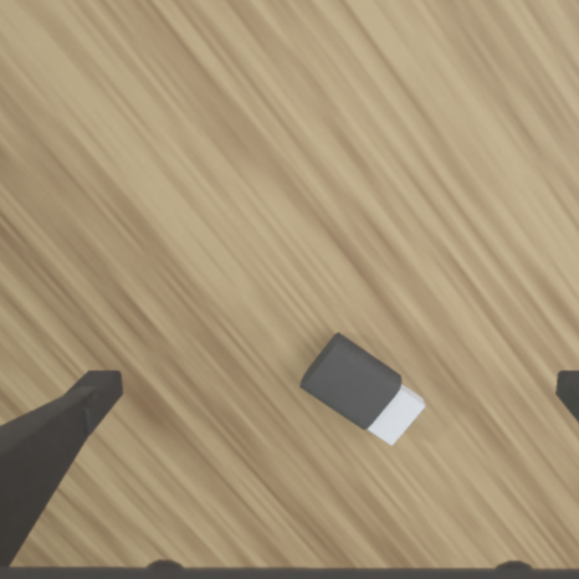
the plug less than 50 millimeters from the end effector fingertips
No
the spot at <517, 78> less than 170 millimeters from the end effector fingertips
Yes
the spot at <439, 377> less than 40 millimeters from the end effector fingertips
No
